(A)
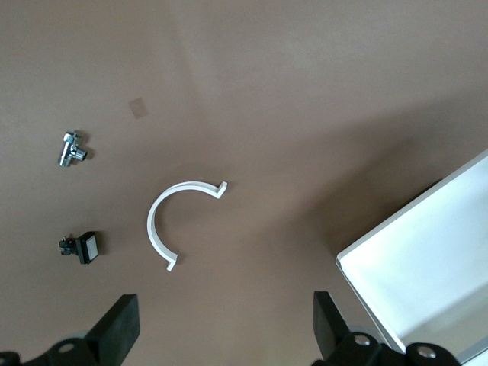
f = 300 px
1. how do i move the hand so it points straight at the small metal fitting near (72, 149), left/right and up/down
For the TCP to aim directly at the small metal fitting near (72, 149), the required in-plane correction is 10.8 in left and 3.7 in up.
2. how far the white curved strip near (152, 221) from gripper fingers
The white curved strip near (152, 221) is located 15.5 in from the end effector's fingertips.
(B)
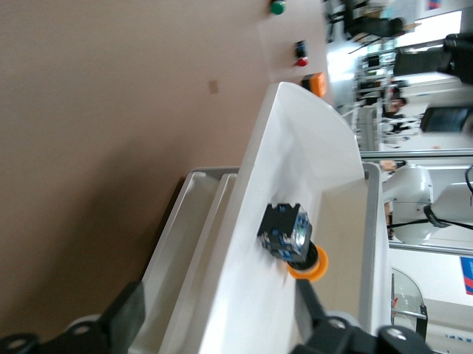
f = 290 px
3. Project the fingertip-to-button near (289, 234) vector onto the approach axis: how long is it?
The fingertips would draw level with the button near (289, 234) after a forward move of 1.9 in.
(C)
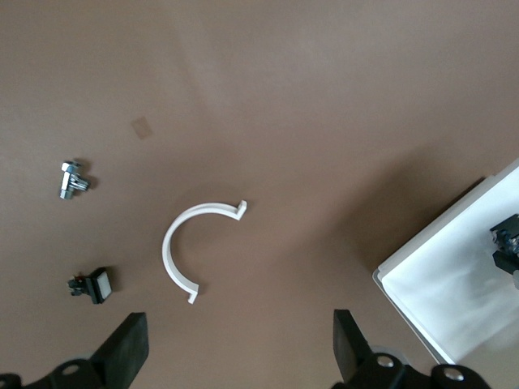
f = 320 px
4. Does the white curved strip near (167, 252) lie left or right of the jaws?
To bring the tool in line with the white curved strip near (167, 252), nudge it left.
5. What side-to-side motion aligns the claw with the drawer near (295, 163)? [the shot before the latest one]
Seen from the wrist camera, the drawer near (295, 163) is offset from the fingertips by 2.7 in right.
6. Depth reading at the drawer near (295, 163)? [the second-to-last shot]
The picture puts the drawer near (295, 163) at a depth of 11.5 in.
